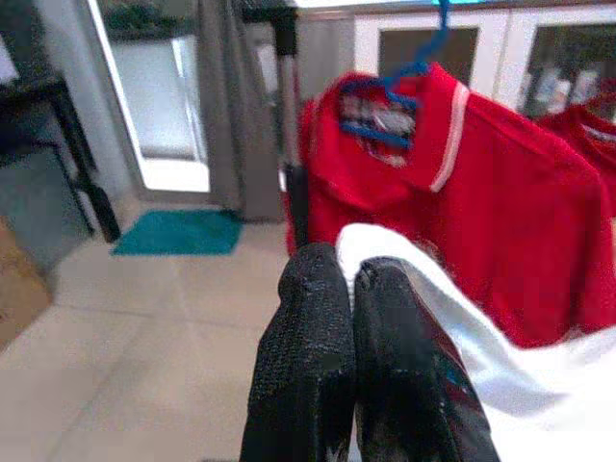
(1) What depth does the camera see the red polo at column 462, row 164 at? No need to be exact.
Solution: 37 cm
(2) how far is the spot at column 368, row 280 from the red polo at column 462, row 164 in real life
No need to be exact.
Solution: 33 cm
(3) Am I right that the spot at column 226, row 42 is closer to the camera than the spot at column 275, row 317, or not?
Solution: No
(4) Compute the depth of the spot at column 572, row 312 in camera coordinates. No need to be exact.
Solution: 36 cm
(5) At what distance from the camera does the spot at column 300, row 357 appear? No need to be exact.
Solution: 6 cm
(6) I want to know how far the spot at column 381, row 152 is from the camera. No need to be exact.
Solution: 46 cm
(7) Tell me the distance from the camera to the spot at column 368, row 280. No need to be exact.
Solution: 8 cm
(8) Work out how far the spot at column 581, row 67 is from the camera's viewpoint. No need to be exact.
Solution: 101 cm
